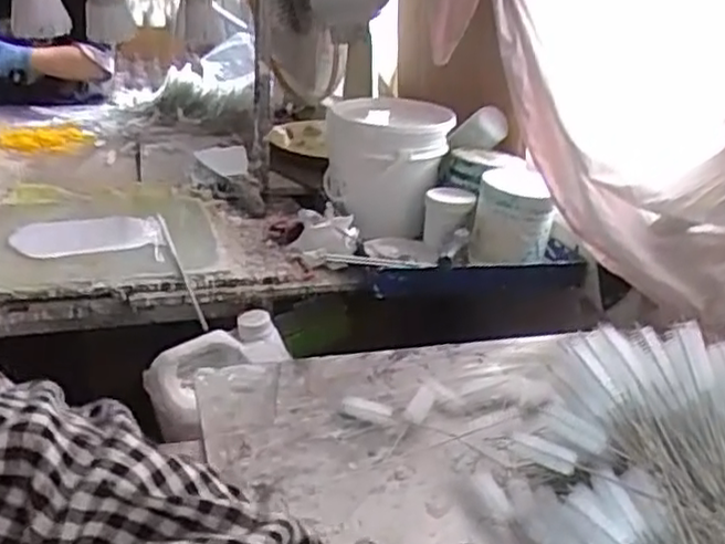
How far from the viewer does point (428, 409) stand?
72.1 cm

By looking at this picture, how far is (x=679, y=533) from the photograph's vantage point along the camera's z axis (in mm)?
546

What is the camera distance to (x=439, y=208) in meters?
1.092

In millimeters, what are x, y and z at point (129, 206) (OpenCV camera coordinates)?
(-374, -106, 1218)

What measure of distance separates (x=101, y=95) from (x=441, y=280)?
1.086 meters

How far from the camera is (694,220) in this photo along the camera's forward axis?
0.829 meters

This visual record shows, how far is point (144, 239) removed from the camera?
105.5cm

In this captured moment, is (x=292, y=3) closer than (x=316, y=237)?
No

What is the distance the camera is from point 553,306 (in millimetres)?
1124

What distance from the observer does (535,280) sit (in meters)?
1.070

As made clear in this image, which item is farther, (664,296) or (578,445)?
(664,296)

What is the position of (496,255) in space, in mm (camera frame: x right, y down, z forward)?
(190, -23, 1072)

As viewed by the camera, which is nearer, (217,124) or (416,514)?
(416,514)

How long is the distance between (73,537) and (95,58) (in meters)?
1.461

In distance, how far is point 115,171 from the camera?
1361mm

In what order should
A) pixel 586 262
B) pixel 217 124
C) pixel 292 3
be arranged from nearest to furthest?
pixel 586 262
pixel 292 3
pixel 217 124

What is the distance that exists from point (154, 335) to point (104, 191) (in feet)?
1.071

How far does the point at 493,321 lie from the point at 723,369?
538mm

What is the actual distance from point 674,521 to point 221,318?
25.51 inches

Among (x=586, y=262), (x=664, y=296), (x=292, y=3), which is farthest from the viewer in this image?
(x=292, y=3)

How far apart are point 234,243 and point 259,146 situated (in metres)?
0.225

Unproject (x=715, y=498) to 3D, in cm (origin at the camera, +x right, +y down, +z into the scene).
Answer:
(26.2, 16.8, 56.3)

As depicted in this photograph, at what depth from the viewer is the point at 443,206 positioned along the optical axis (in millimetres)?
1088
